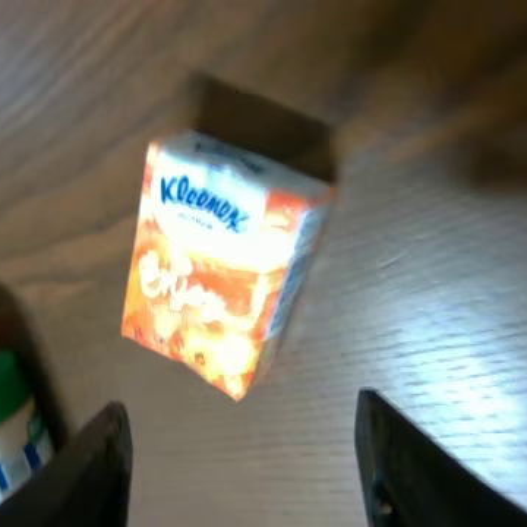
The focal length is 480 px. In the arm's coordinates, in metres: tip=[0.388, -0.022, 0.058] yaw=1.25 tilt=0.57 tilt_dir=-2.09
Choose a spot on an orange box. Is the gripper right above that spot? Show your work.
Orange box: at (233, 210)
Going straight down, the gripper lands at: (350, 310)
Gap right in the picture ≈ -0.023 m
Gap up in the picture ≈ 0.035 m
Picture right, in the arm's axes = (cos(yaw), sin(yaw)) = (cos(1.25), sin(1.25)) = (0.315, 0.949)
Picture up, in the arm's axes = (-sin(yaw), cos(yaw)) = (-0.949, 0.315)
Move = gap right × picture right + gap up × picture up = -0.023 × (0.315, 0.949) + 0.035 × (-0.949, 0.315) = (-0.040, -0.011) m
New position = tip + move = (0.388, -0.022) + (-0.040, -0.011) = (0.348, -0.033) m
Length of the move = √((-0.040)² + (-0.011)²) = 0.041 m
Lined up (within 0.02 m)? 0.041 ≥ 0.02, so no
